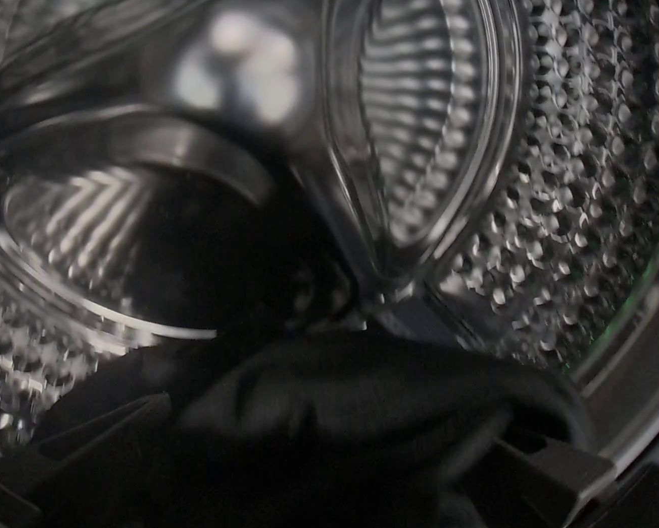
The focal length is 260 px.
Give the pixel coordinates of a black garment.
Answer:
(347, 401)

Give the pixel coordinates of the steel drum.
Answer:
[568,140]

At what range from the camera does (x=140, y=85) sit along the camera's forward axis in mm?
103

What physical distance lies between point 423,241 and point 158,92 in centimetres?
26.2

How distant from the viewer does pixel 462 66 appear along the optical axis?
7.26 inches

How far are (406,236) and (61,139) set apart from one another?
301mm

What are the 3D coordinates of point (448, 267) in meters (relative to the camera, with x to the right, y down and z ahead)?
(0.128, 0.004, 0.274)

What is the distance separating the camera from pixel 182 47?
0.099 meters

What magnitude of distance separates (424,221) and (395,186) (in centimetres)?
5.7

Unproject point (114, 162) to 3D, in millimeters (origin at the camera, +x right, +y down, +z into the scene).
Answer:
(-139, -69, 129)

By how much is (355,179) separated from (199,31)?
14.4 centimetres

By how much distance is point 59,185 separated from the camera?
0.122m

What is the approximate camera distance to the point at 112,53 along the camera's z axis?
8.7 cm

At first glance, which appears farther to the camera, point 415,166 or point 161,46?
point 415,166

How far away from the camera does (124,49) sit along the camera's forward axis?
8.8 cm

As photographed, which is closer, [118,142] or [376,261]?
[118,142]

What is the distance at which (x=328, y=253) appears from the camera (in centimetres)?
24.1

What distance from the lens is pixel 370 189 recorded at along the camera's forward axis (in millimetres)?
213

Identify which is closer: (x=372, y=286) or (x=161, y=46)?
(x=161, y=46)
